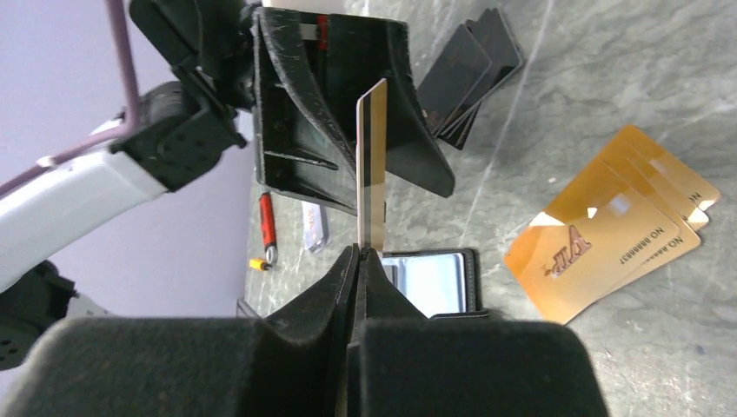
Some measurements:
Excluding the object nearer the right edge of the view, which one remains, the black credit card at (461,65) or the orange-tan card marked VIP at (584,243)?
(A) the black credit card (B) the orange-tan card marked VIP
A
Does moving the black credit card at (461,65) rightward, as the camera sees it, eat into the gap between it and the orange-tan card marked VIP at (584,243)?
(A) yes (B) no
A
